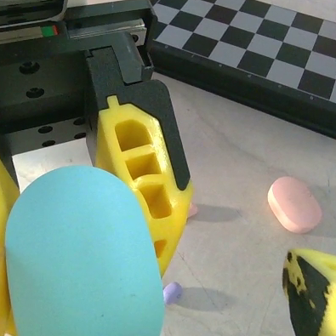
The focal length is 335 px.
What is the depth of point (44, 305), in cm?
8.5
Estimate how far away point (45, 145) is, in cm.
16.0
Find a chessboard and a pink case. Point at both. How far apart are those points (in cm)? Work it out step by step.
Chessboard: at (276, 47), depth ≈ 45.8 cm
Pink case: at (294, 203), depth ≈ 34.3 cm
Difference across the image ≈ 19.6 cm
Depth difference = 45.8 − 34.3 = 11.5 cm
Distance = √(difference across the image² + depth difference²) = √(19.6² + 11.5²) = 22.7 cm
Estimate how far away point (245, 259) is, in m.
0.337
